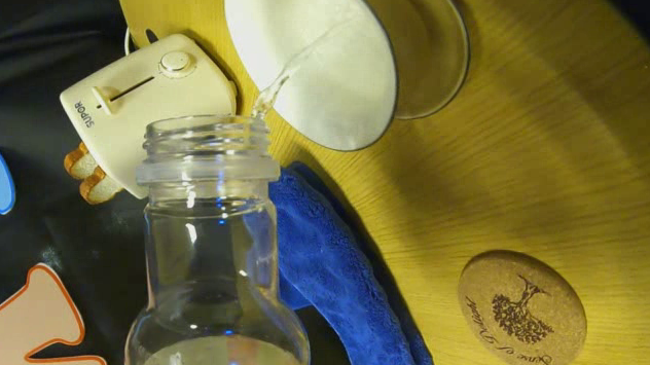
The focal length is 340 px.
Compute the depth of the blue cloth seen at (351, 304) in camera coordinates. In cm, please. 36.1 cm
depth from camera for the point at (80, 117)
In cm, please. 29.5 cm
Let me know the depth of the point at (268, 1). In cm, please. 16.0 cm
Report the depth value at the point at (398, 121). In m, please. 0.215 m
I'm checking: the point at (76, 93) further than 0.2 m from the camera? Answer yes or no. yes
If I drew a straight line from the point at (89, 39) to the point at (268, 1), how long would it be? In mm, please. 736 mm
